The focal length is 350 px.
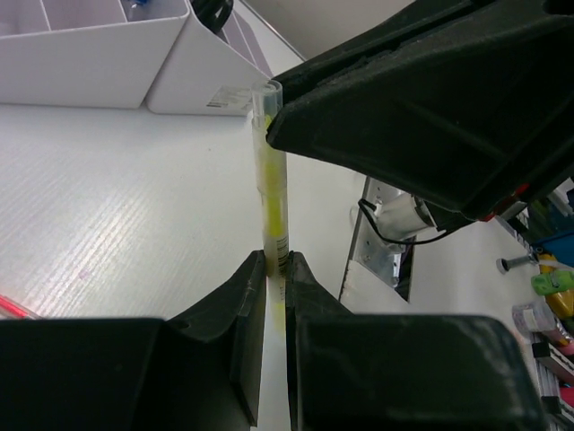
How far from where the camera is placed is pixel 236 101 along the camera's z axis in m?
0.43

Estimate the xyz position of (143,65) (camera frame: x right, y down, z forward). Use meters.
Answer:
(-0.137, -0.144, 0.324)

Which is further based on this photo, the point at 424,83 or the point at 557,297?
the point at 557,297

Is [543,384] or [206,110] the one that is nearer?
[206,110]

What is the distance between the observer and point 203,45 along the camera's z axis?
1.056 ft

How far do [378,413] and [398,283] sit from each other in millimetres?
541

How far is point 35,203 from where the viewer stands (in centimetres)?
28.7

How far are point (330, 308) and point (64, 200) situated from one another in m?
0.30

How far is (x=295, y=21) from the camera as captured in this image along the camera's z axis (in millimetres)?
675

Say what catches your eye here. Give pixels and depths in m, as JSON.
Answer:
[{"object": "yellow highlighter", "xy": [273, 180], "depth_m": 0.108}]

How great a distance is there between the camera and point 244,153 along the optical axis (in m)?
0.45

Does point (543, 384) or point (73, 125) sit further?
point (543, 384)

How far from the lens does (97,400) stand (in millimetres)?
30

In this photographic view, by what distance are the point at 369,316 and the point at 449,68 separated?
8.3 cm

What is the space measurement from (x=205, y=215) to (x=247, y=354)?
0.31m

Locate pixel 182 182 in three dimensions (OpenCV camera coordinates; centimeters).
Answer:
(-11.6, -4.1, 38.0)

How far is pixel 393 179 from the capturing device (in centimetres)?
11.4

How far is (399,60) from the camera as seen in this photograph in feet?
0.29
